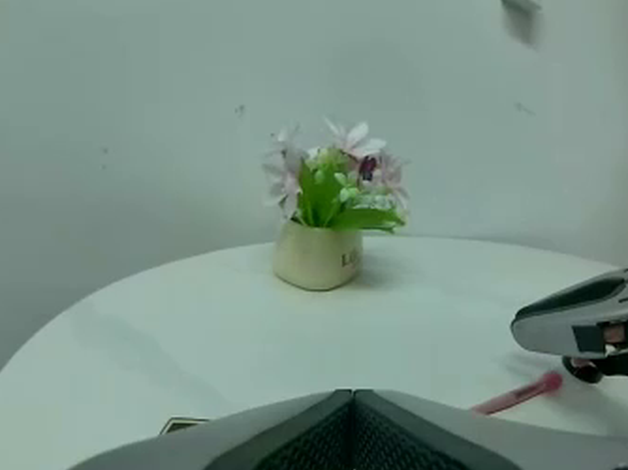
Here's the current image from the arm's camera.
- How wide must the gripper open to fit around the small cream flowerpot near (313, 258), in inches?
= 2.8
